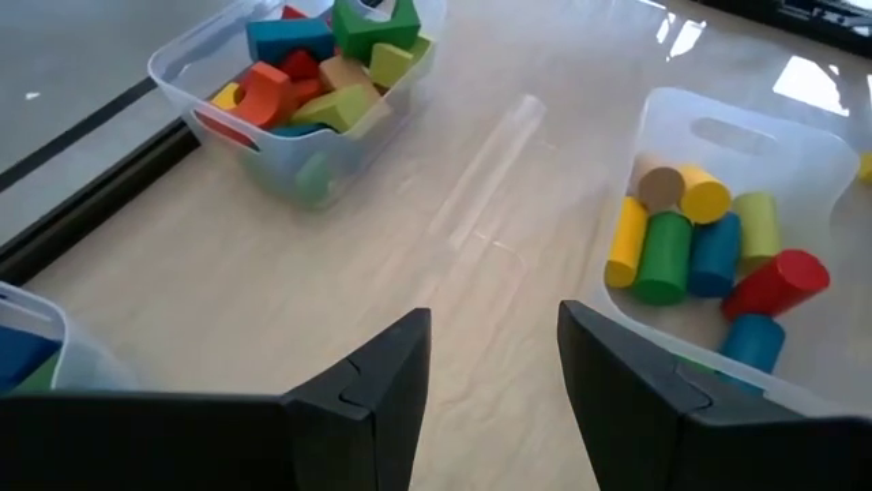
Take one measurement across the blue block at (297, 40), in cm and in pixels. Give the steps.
Physical size ~ 6.3 cm
Edges: (248, 44), (334, 38)
Size in pixels = sqrt((334 - 248)**2 + (44 - 38)**2) = 86 px
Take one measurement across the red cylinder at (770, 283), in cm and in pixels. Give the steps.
Physical size ~ 2.9 cm
Edges: (761, 268), (786, 310)
Size in pixels = sqrt((786 - 761)**2 + (310 - 268)**2) = 49 px
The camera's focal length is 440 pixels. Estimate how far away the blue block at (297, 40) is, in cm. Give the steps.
Distance from the camera = focal length * physical size / size in pixels = 440 * 6.3 / 86 = 32.2 cm
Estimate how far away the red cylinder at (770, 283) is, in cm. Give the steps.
Distance from the camera = focal length * physical size / size in pixels = 440 * 2.9 / 49 = 26.0 cm
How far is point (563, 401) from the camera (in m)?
0.270
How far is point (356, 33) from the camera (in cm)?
32.2
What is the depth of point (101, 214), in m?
0.314
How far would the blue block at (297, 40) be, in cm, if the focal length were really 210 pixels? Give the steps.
Distance from the camera = focal length * physical size / size in pixels = 210 * 6.3 / 86 = 15.4 cm
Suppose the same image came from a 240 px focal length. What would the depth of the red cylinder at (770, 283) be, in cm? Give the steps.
Distance from the camera = focal length * physical size / size in pixels = 240 * 2.9 / 49 = 14.2 cm
